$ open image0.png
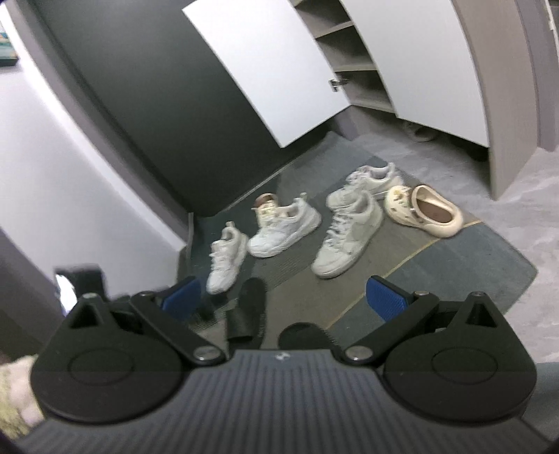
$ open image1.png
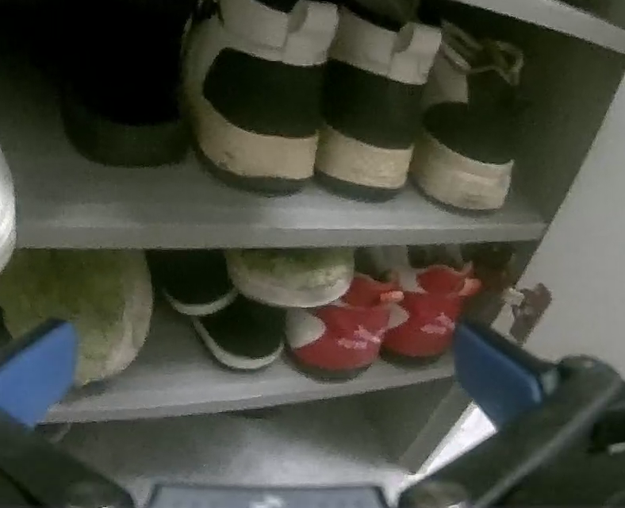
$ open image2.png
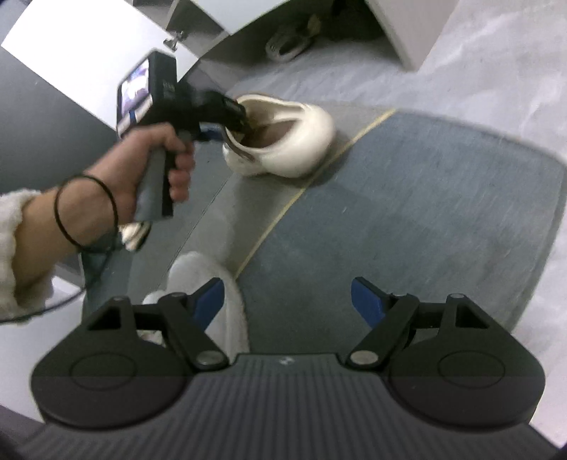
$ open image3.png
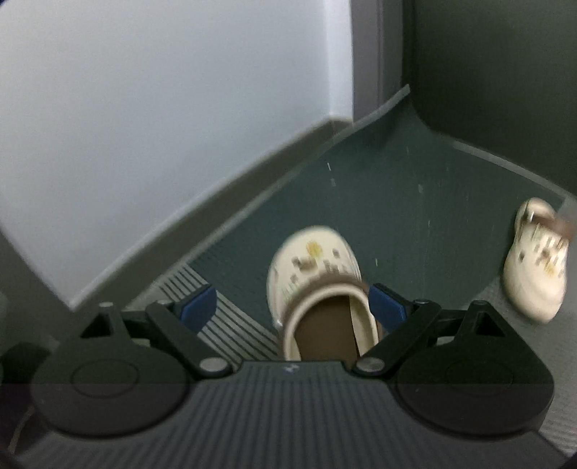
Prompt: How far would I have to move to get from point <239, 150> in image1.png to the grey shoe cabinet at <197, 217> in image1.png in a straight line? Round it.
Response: 5 cm.

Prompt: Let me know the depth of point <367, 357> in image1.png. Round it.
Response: 51 cm.

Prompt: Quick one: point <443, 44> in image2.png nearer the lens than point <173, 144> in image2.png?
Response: No.

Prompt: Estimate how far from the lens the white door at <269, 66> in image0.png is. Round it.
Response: 96 cm.

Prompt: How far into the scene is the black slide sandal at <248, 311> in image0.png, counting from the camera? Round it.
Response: 74 cm.

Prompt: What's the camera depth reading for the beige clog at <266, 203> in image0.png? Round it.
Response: 108 cm.

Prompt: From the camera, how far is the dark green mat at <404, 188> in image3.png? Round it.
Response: 57 cm.

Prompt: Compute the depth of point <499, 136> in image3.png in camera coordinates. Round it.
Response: 51 cm.

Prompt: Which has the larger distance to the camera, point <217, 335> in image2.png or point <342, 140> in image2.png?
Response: Point <342, 140> in image2.png.

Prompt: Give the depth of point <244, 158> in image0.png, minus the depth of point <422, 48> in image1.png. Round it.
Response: 96 cm.

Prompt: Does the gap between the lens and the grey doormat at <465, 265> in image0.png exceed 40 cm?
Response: Yes.

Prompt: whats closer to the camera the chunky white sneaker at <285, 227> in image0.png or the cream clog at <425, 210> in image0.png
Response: The cream clog.

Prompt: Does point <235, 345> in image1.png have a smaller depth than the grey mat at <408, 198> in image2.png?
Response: No.

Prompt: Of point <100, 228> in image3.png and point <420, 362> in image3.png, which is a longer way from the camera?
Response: Point <100, 228> in image3.png.

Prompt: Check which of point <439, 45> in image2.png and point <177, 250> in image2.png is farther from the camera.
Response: Point <177, 250> in image2.png.

